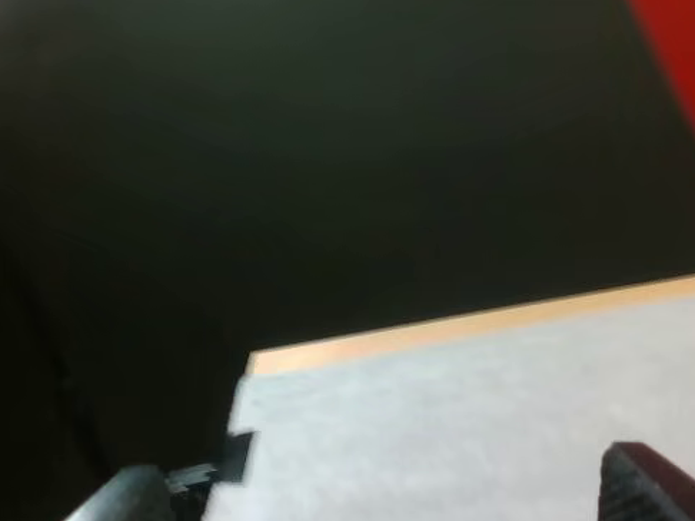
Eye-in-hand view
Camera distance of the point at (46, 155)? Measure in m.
Approximately 1.184 m.
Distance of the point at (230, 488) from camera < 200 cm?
yes
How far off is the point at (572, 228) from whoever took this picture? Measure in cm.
116.6 cm from the camera.
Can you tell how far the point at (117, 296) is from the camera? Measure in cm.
The point at (117, 296) sits about 127.2 cm away.
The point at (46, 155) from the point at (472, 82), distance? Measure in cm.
Around 57.8 cm.
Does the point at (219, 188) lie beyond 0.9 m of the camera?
yes
